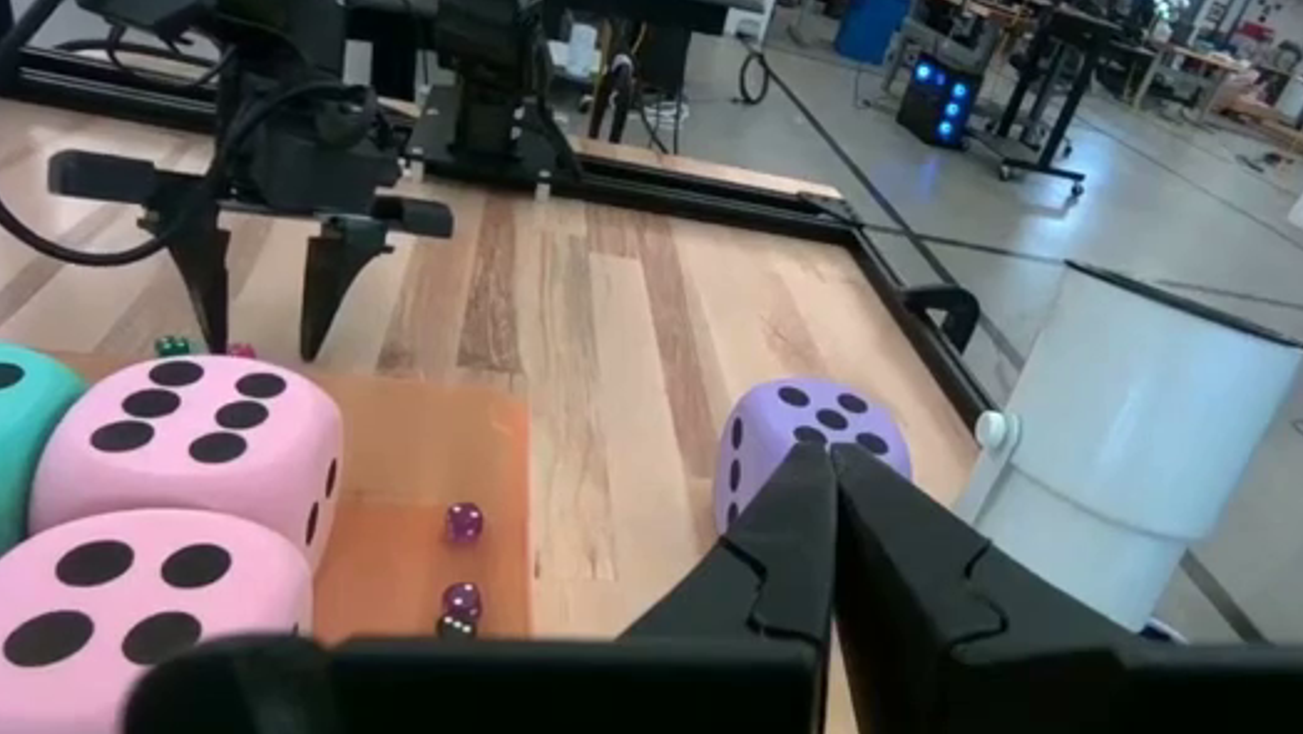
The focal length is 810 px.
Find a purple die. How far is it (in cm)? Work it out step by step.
Location: (804, 409)
Endpoints: (716, 465), (888, 415)
Size in pixels = √((888 − 716)² + (465 − 415)²) = 179 px
Physical size ≈ 9.4 cm
Distance from the camera = focal length × physical size / size in pixels = 810 × 9.4 / 179 = 42.5 cm
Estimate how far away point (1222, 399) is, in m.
0.324
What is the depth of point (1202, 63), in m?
5.216
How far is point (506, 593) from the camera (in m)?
0.359
